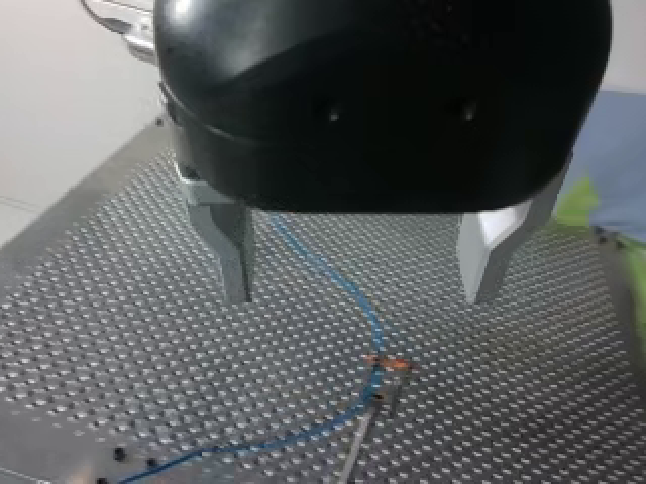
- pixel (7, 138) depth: 1.774 m.
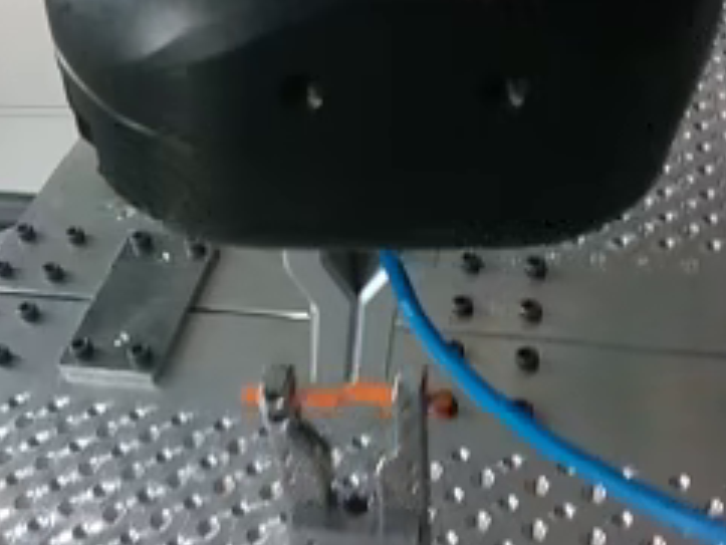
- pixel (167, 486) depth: 0.362 m.
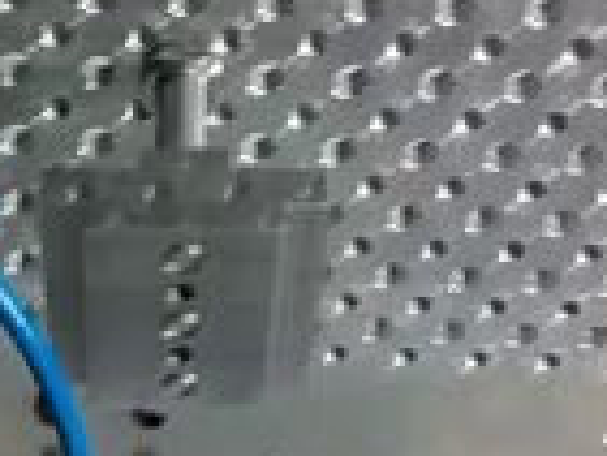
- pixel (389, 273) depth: 0.361 m.
